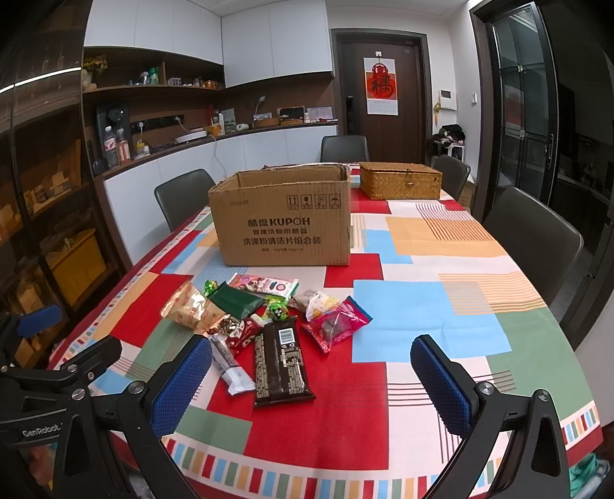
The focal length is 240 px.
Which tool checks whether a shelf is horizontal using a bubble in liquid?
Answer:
A spirit level.
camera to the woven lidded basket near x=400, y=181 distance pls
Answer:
~0.679 metres
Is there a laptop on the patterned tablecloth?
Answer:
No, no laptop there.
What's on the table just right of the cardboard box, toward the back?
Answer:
It's a brown woven basket with a lid.
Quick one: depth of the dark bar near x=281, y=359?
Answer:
~0.245 metres
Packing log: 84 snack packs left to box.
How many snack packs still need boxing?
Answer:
There are 84 snack packs left to box.
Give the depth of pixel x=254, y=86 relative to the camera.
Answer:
~2.035 metres
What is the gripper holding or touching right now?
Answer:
Nothing, the jaws are empty.
